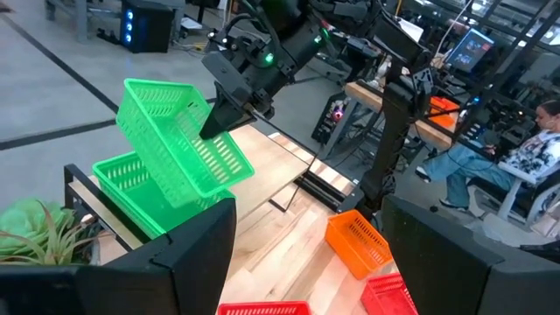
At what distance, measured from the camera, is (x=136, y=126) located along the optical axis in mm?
306

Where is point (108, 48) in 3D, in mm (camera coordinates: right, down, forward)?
(-2058, -1324, 3322)

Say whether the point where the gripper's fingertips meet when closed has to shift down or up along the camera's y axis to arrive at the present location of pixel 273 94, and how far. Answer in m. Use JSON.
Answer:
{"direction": "up", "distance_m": 0.103}

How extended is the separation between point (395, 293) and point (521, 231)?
2.40 metres

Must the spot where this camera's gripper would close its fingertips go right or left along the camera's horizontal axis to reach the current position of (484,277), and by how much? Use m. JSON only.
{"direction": "right", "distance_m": 0.032}

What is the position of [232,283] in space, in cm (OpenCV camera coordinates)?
(-9.5, 23.3, 53.2)

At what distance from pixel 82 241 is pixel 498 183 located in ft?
9.81

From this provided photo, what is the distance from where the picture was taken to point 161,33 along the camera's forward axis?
3594 millimetres

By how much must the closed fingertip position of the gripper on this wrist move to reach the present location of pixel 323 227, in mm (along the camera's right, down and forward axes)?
(97, 157, 638)

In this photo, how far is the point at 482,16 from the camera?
121.76 inches

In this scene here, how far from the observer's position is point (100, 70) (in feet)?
9.35

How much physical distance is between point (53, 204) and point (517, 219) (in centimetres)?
304.1

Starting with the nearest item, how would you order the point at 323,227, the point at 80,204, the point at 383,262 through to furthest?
1. the point at 80,204
2. the point at 383,262
3. the point at 323,227

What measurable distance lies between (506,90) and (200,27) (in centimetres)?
440.6

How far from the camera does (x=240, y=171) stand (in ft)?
1.28

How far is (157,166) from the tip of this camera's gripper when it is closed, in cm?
25.0

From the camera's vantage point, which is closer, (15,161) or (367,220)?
(367,220)

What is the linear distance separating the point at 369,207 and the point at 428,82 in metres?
0.38

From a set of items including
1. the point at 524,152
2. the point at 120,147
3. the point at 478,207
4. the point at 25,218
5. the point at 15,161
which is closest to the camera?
the point at 25,218

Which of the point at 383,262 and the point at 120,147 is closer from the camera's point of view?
the point at 383,262

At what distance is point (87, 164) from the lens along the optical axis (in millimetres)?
1835

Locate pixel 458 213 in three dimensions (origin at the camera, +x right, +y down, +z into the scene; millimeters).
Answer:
(1782, 541, 2844)

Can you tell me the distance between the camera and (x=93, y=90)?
252.4cm

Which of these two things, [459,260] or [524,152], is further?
[524,152]

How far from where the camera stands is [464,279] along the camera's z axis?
6.4cm

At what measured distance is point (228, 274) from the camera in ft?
1.78

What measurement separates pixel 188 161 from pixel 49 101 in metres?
2.51
